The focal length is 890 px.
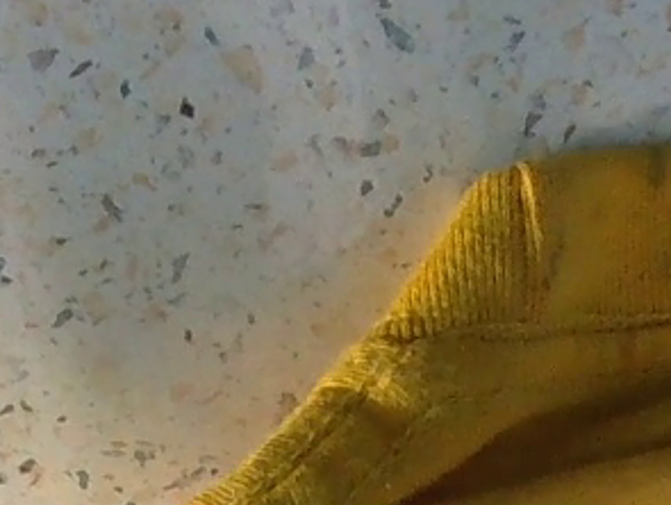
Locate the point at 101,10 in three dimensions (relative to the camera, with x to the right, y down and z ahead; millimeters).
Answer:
(-24, -25, 91)

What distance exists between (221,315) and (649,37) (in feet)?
0.191

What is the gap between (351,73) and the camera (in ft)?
0.326

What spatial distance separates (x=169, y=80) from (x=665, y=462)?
0.075 m

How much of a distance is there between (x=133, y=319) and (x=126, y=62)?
28 mm

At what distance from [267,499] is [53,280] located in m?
0.034

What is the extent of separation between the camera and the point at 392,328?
10.3cm

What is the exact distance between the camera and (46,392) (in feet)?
0.323

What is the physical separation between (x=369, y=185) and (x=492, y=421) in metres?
0.031

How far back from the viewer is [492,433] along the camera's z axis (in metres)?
0.106

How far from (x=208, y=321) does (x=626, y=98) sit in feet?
0.181

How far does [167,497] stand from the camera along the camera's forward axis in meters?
0.106

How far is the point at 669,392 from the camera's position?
0.369ft

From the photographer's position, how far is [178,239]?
0.324 ft

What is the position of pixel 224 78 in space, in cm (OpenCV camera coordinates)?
(-1.2, -1.8, 9.6)

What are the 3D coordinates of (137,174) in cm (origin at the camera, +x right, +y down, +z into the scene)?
(-2.2, -0.9, 9.6)

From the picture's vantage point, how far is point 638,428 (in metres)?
0.112

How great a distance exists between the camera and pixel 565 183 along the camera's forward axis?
0.345ft
